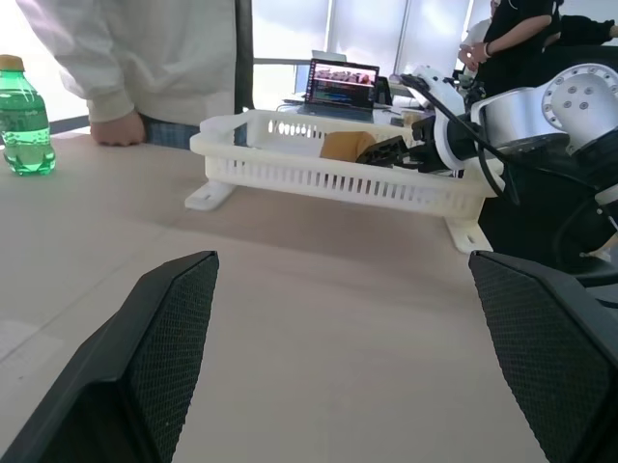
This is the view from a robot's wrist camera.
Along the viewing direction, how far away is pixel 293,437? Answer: 22.1 centimetres.
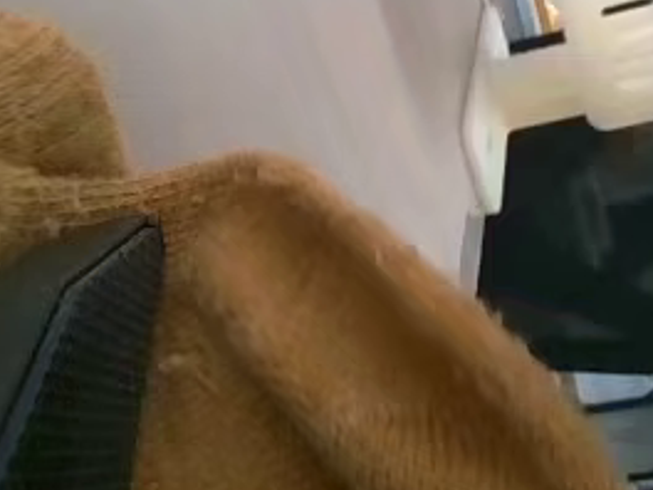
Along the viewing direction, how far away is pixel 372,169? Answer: 28.0 centimetres.
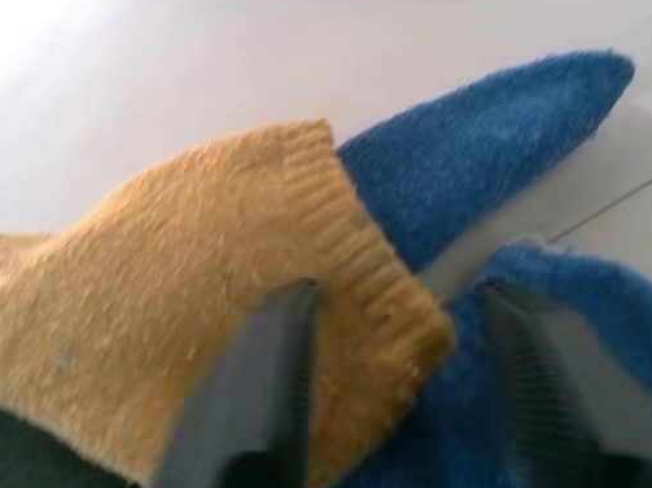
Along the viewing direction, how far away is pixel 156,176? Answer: 11.6 centimetres.
